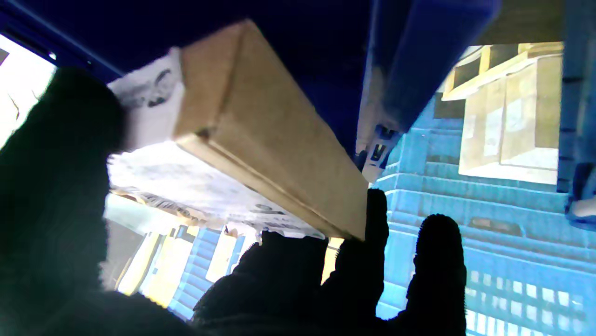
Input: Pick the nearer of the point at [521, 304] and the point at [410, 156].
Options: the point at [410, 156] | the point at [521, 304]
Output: the point at [521, 304]
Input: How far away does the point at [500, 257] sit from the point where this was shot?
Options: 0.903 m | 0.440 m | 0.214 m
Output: 0.214 m
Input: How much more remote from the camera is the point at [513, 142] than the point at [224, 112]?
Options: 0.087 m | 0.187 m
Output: 0.187 m
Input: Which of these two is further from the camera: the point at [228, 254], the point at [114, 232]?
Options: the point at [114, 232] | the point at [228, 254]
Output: the point at [114, 232]
